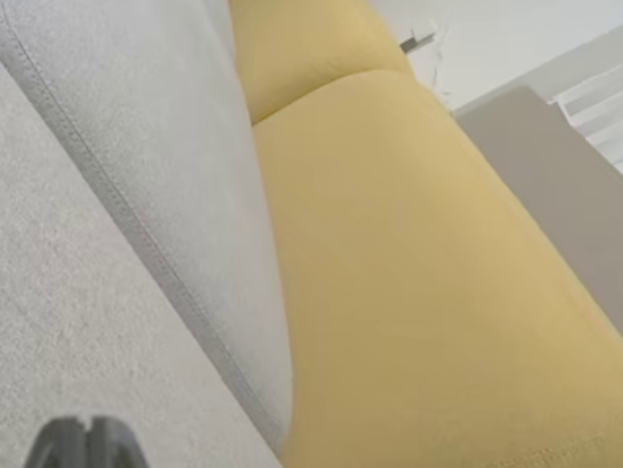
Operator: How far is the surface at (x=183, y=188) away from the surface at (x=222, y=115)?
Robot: 0.352 meters
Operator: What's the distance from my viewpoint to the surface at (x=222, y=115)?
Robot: 1.062 meters
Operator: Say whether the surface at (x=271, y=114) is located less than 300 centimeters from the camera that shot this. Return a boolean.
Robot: true
